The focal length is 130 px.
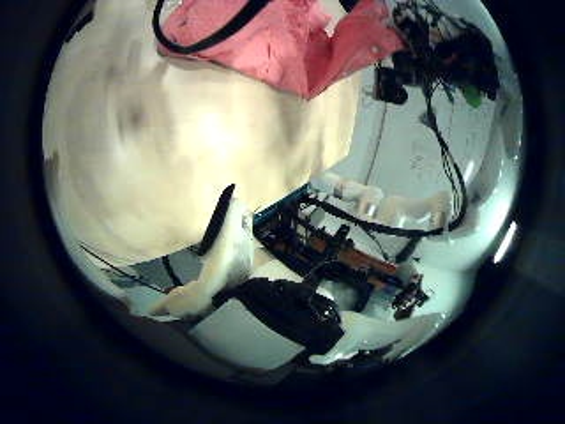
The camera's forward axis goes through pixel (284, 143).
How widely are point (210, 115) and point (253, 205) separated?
23.3cm

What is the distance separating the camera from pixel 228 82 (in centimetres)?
19.1

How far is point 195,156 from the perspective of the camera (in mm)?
181

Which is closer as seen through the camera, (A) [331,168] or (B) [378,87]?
(B) [378,87]

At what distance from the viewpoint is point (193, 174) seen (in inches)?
7.25

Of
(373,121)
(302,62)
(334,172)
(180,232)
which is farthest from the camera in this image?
(334,172)

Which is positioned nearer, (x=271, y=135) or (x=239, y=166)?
(x=239, y=166)

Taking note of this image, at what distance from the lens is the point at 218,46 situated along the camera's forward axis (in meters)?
0.129

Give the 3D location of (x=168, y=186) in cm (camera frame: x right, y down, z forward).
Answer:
(-17.6, 6.6, 15.6)

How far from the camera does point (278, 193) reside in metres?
0.370

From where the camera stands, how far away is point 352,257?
113.9cm

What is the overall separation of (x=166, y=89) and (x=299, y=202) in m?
0.613

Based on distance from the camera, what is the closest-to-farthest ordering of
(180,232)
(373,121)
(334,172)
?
(180,232) → (373,121) → (334,172)

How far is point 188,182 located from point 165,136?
82 millimetres

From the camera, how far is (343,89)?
53.2 centimetres

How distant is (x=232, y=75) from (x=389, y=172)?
4.643 feet

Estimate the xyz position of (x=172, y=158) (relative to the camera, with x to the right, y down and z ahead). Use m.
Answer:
(-0.161, 0.021, 0.155)

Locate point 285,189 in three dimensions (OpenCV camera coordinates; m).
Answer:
(0.002, 0.141, 0.391)

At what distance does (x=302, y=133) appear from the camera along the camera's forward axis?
1.254ft

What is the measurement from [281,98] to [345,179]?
17.70 inches

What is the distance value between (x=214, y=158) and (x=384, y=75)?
338 millimetres

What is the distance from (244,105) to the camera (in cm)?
22.5

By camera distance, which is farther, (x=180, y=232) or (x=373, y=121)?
(x=373, y=121)
